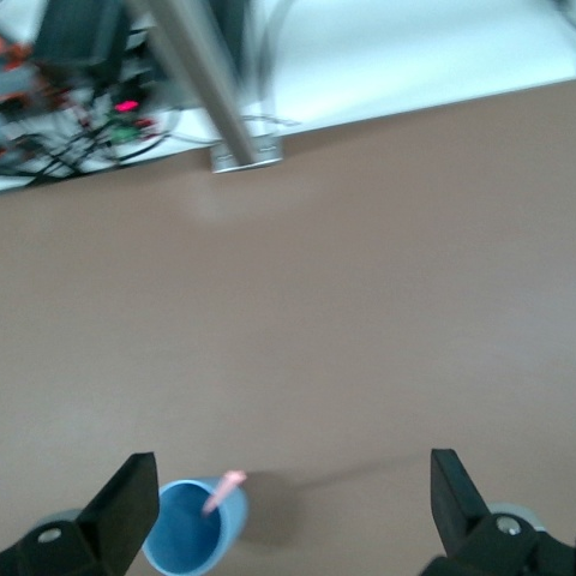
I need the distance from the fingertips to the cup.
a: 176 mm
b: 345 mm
b
